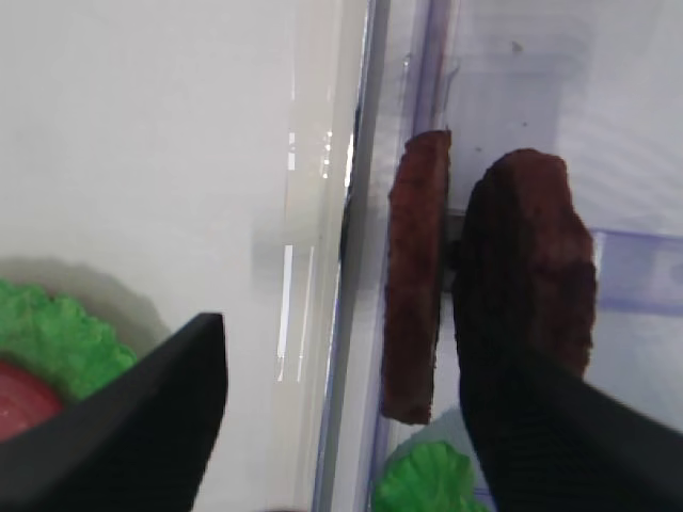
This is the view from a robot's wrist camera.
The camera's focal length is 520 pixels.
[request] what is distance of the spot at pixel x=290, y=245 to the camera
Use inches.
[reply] 8.7 in
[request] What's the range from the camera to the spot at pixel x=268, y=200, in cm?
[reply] 21.6 cm
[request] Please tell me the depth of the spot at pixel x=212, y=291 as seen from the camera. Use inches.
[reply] 8.8 in
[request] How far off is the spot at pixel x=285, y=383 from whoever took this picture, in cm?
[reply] 23.4 cm
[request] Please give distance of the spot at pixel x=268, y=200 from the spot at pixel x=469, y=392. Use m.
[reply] 0.127 m
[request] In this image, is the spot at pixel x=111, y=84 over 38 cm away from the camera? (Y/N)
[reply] N
